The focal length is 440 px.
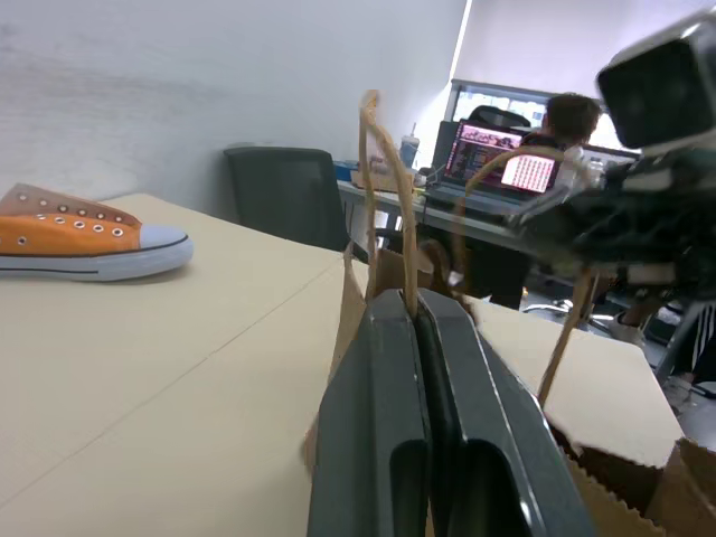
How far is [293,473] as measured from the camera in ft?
0.982

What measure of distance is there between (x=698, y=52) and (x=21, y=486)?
1.320 ft

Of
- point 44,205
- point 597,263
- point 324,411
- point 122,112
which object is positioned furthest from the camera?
point 122,112

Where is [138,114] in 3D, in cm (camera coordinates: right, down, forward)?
(-43.0, -31.4, 87.5)

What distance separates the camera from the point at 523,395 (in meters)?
0.065

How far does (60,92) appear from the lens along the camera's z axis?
2.381 ft

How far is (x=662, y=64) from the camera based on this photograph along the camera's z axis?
182 millimetres

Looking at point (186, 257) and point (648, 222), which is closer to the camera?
point (648, 222)

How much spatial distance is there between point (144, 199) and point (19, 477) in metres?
0.674

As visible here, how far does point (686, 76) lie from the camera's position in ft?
0.584

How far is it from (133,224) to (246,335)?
22.5 centimetres

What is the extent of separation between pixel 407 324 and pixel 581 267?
0.132 metres

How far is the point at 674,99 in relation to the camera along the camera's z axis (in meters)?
0.183

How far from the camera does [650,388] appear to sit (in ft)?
1.604

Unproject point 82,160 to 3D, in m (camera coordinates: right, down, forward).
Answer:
(-0.487, -0.201, 0.787)

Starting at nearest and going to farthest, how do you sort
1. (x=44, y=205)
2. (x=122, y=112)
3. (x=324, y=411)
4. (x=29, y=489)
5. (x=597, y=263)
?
1. (x=324, y=411)
2. (x=597, y=263)
3. (x=29, y=489)
4. (x=44, y=205)
5. (x=122, y=112)

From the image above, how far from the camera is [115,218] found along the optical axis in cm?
55.6

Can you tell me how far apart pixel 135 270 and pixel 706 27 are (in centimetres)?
53.1

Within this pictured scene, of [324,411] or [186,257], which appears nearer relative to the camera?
[324,411]

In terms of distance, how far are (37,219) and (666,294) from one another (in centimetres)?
57.8

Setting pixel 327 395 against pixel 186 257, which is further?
pixel 186 257

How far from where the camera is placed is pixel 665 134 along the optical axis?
18.9 cm

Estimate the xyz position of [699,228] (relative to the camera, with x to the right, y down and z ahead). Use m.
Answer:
(0.139, -0.018, 0.176)
